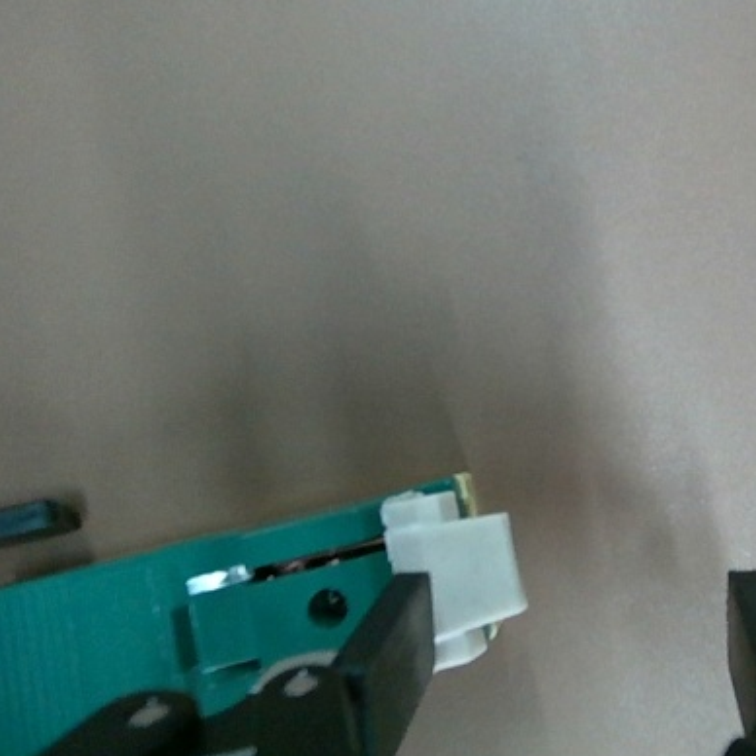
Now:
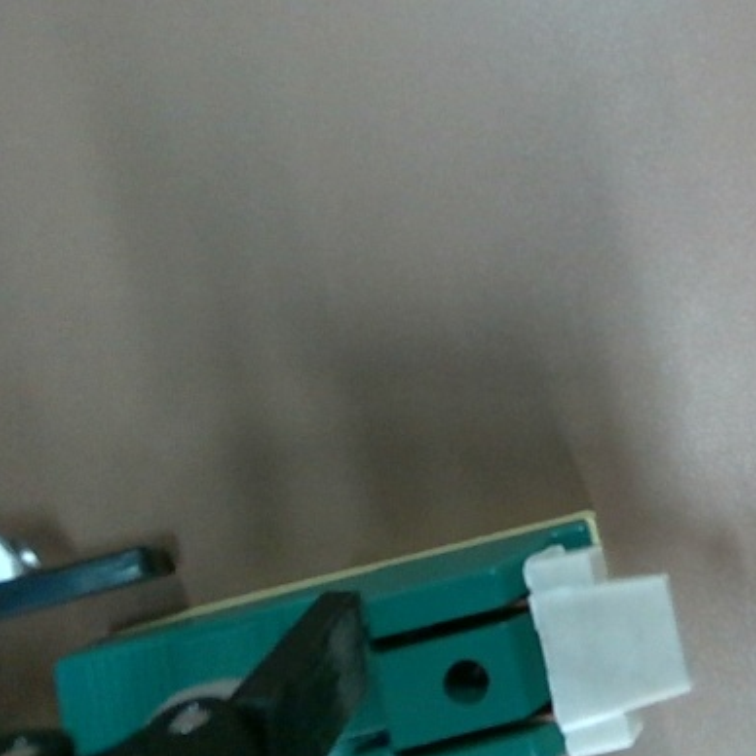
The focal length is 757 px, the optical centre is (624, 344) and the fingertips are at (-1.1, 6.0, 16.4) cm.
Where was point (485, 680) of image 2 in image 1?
[344, 608]
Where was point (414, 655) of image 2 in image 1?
[282, 585]
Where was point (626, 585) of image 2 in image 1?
[469, 521]
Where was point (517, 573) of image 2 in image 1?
[376, 513]
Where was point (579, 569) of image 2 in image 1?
[430, 509]
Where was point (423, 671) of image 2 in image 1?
[290, 599]
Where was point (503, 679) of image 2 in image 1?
[359, 605]
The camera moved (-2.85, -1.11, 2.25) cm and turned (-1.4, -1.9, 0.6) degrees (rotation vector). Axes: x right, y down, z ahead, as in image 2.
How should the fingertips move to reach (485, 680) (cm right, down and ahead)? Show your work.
Match in image 1: (344, 608)
Lens distortion: small
Corrected for the turn = (344, 608) rotated by (1.4, 1.9, -0.6) degrees = (377, 587)
Parallax in x = 377 - 485 = -108 px
Pixels from centre = 377 - 624 = -247 px
Depth = (focal length * move right - pixels from centre * move ahead) / parallax = (757 * (-2.85) - (-247) * 2.25) / (-108) = (-2157.45 - (-555.75)) / (-108) = -1601.7 / (-108) = 14.8 cm
Right of the camera = (x - centre x) * depth / focal length = (485 - 624) * 14.8 / 757 = -2.7 cm
Down from the camera = (y - centre y) * depth / focal length = (680 - 344) * 14.8 / 757 = 6.6 cm
Offset = (right, down, depth) - fingertips = (-2.7, 6.6, 14.8) - (-1.1, 6.0, 16.4) = (-1.6, 0.6, -1.6) cm
Is that point where the fingertips would close? yes
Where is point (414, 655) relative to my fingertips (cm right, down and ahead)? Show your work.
Match in image 1: (282, 585)
Lens distortion: small
Corrected for the turn = (282, 585) rotated by (1.4, 1.9, -0.6) degrees = (317, 565)
Parallax in x = 317 - 414 = -97 px
Pixels from centre = 317 - 624 = -307 px
Depth = (focal length * move right - pixels from centre * move ahead) / parallax = (757 * (-2.85) - (-307) * 2.25) / (-97) = (-2157.45 - (-690.75)) / (-97) = -1466.7 / (-97) = 15.1 cm
Right of the camera = (x - centre x) * depth / focal length = (414 - 624) * 15.1 / 757 = -4.2 cm
Down from the camera = (y - centre y) * depth / focal length = (655 - 344) * 15.1 / 757 = 6.2 cm
Offset = (right, down, depth) - fingertips = (-4.2, 6.2, 15.1) - (-1.1, 6.0, 16.4) = (-3.1, 0.2, -1.3) cm
Is that point where the fingertips would close? maybe
